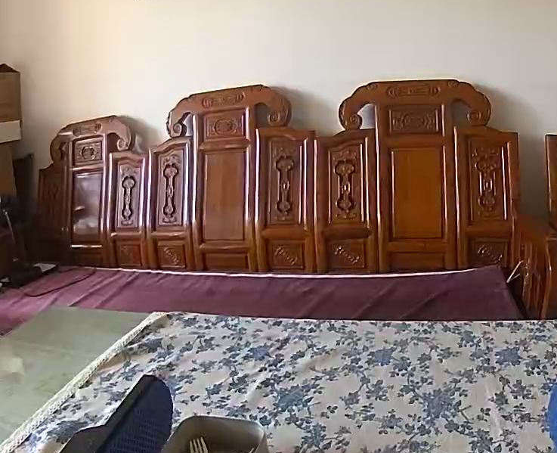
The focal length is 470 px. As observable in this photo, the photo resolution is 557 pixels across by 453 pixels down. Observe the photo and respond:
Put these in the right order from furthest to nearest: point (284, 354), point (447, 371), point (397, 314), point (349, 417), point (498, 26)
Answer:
point (498, 26) → point (397, 314) → point (284, 354) → point (447, 371) → point (349, 417)

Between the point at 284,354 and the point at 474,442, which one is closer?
the point at 474,442

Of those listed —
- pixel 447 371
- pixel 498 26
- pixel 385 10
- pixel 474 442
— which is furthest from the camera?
pixel 385 10

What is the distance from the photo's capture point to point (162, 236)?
6.096 feet

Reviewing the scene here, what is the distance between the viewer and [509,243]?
140.4cm

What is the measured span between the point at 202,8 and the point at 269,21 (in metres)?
0.304

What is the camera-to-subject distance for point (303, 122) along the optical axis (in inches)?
66.95

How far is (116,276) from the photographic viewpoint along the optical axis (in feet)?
5.900

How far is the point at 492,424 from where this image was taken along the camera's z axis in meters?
0.561

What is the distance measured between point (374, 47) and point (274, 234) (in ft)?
2.504

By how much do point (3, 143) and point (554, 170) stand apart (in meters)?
2.376

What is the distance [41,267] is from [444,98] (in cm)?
187.1

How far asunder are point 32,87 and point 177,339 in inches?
73.51

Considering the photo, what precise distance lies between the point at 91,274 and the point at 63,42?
3.710 feet

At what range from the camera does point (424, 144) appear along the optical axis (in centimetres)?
150.8

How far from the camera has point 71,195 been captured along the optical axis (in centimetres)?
204.8

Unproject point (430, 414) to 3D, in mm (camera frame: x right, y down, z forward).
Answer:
(215, 274, 613)

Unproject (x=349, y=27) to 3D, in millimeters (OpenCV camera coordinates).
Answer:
(234, -723, 1568)

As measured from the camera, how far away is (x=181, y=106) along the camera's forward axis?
1.807 metres

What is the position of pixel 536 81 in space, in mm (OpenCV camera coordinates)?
(870, -522, 1380)

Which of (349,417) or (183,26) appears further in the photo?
(183,26)

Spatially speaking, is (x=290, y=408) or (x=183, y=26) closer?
(x=290, y=408)

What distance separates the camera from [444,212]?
1.484 m
